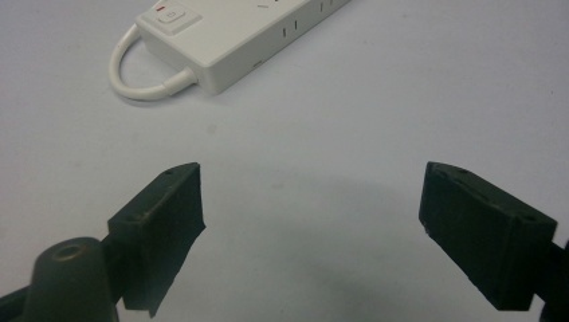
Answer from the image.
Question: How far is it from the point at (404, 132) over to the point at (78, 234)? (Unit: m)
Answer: 0.191

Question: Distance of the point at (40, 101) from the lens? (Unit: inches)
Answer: 8.1

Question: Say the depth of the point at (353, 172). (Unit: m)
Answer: 0.164

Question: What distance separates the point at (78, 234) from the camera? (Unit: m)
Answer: 0.150

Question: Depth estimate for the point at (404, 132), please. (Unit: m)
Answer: 0.179

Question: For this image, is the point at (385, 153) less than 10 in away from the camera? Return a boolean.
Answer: true

